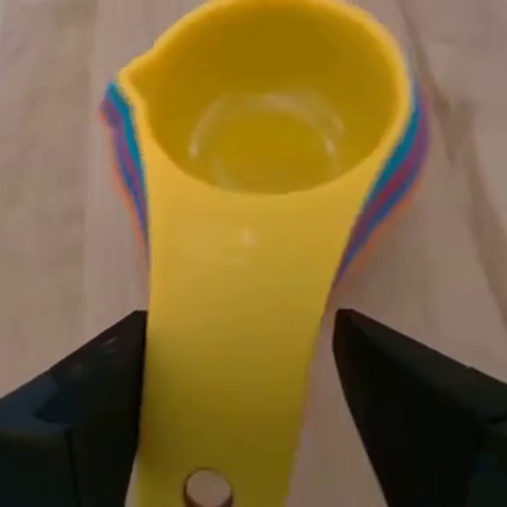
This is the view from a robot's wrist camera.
how should the end effector move to reach the yellow cup at (265,119), relative to itself
A rough figure will do.
Travel 7 mm right, 48 mm up and 37 mm forward.
